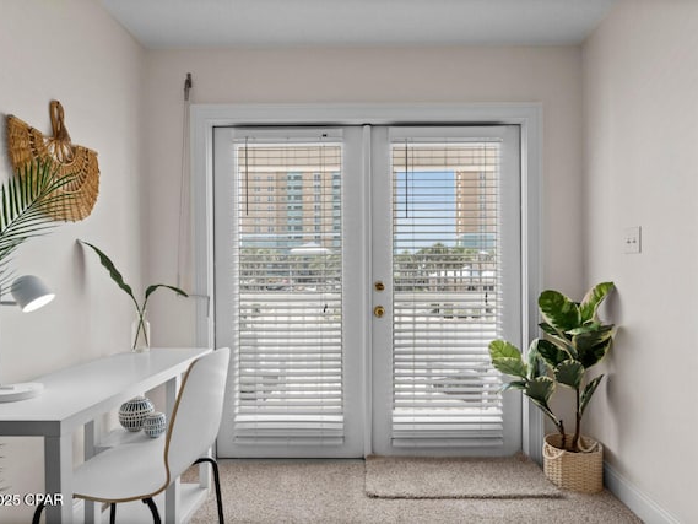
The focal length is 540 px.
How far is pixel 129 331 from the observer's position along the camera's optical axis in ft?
9.68

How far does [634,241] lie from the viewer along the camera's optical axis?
2.46 metres

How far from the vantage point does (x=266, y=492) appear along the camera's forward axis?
9.15ft

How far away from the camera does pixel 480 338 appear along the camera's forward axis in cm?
315

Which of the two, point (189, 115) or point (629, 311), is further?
point (189, 115)

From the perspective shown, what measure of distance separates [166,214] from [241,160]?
53 centimetres

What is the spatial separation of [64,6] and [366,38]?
1.45m

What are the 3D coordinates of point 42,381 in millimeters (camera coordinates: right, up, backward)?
(-1121, -435, -2029)

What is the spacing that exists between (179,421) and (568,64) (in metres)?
2.76

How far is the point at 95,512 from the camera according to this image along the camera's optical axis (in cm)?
216

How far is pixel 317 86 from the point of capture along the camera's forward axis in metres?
3.11

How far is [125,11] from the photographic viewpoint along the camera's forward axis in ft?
8.96

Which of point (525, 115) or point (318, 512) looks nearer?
point (318, 512)

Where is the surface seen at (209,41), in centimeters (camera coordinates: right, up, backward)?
(-77, 122, -304)

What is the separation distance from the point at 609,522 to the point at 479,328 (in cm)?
115

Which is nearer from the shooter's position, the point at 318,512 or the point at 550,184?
the point at 318,512

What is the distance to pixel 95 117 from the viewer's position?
8.58 ft

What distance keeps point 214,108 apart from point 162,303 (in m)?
1.16

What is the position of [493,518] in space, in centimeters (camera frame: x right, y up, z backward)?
(67, -118, -249)

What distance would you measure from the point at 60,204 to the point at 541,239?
2407mm

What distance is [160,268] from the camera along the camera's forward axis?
317cm
